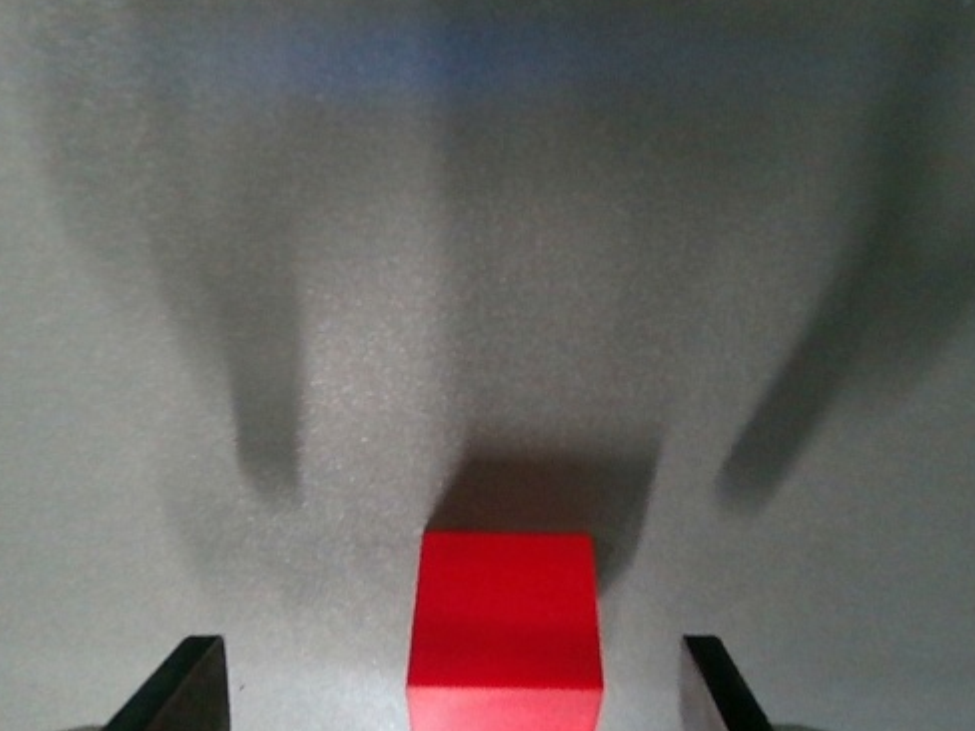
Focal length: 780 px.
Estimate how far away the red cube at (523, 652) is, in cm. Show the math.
Actual span ≈ 3.5 cm
Opposite edges: (412, 651), (598, 654)
Span in pixels = √((598 - 412)² + (654 - 651)²) = 186 px
Distance = focal length · actual span / span in pixels = 780 · 3.5 / 186 = 14.7 cm
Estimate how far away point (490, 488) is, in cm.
15.9
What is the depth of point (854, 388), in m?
0.138
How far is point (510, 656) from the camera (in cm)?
14.3
